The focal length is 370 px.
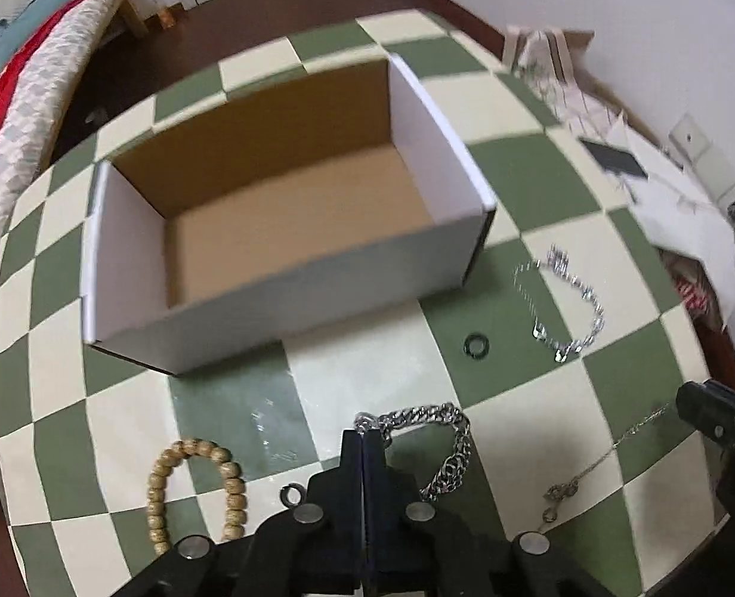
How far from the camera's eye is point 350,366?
187mm

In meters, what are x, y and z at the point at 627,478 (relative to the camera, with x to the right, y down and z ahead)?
(0.150, 0.096, 0.151)

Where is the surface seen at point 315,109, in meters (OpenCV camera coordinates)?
(-0.030, -0.115, 0.199)

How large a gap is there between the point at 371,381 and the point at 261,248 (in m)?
0.10

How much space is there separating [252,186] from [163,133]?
76 millimetres

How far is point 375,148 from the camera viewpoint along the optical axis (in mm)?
238

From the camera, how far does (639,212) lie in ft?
1.50

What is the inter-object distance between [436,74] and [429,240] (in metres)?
0.22

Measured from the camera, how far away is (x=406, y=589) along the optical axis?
0.190ft

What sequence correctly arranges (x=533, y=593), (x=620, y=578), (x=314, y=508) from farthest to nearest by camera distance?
(x=620, y=578) > (x=314, y=508) > (x=533, y=593)

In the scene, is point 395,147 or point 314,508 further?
point 395,147

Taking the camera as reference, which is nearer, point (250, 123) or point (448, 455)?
point (448, 455)

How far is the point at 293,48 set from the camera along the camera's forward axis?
1.006 ft

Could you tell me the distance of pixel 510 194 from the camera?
22.1 centimetres

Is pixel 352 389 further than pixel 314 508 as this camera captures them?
Yes

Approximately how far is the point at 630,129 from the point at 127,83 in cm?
177.2

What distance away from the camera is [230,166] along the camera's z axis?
0.22 meters

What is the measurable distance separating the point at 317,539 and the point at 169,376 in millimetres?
165

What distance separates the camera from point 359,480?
0.287 ft

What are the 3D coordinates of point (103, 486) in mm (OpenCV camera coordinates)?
(-171, 116, 167)

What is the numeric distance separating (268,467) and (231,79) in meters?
0.34

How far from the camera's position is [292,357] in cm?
19.1

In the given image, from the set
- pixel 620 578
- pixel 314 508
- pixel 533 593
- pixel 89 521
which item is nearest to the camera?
pixel 533 593
